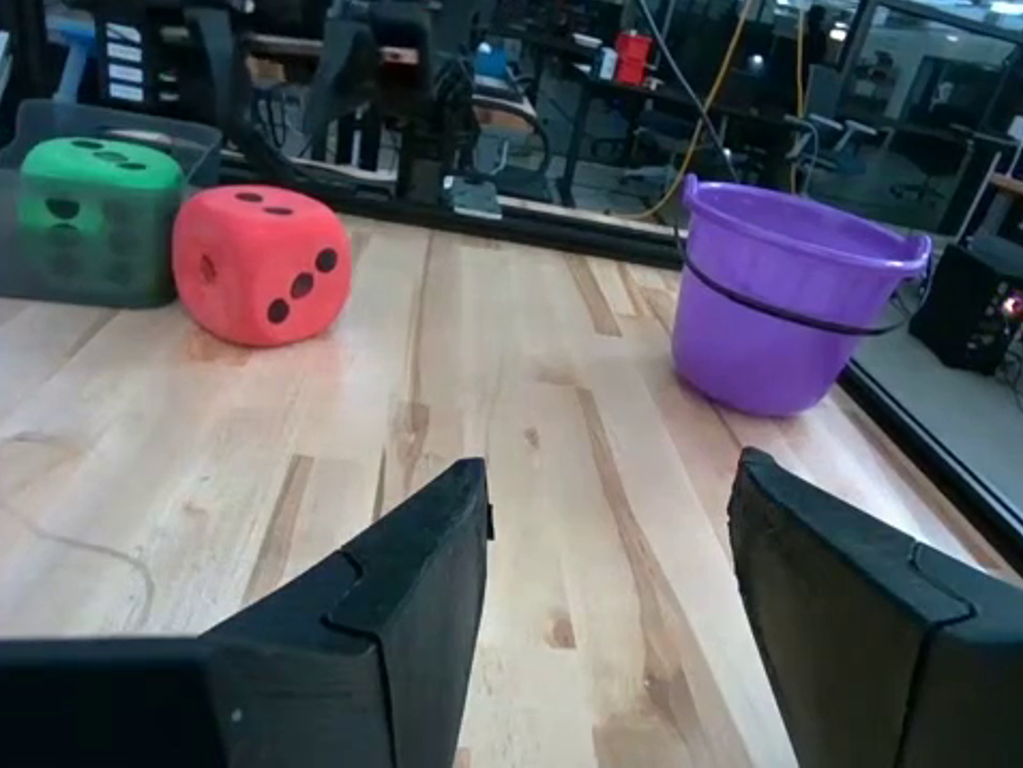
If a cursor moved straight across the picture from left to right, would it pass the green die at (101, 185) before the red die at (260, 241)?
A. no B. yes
B. yes
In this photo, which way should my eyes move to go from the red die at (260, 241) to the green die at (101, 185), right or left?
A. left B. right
A. left
